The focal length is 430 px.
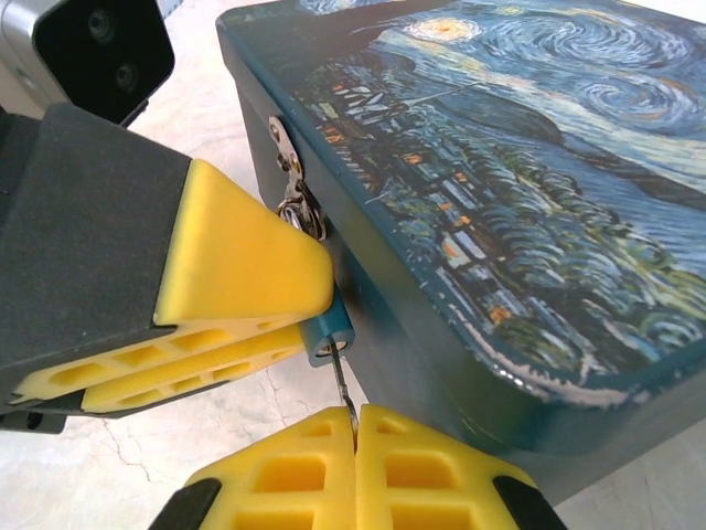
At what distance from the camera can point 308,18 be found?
14.5 cm

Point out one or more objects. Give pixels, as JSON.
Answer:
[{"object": "key", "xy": [344, 392]}]

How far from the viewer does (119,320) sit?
0.239ft

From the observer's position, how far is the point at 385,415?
0.276 ft

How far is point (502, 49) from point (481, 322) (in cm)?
9.8

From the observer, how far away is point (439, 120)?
0.337 feet

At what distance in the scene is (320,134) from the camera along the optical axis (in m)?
0.10

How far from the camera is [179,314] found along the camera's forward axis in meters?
0.07

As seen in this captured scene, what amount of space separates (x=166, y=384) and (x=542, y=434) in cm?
8.7

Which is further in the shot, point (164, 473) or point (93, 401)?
point (164, 473)

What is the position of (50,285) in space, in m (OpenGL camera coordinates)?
(-0.051, -0.003, -0.073)

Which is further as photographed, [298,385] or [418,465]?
[298,385]

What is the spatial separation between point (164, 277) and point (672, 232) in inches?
3.62

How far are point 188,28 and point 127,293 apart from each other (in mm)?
552

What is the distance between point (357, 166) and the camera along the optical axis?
92mm

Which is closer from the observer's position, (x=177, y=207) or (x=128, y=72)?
(x=177, y=207)

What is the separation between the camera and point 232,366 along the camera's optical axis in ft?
0.38

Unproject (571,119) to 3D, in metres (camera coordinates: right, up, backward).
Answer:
(0.053, 0.035, -0.102)
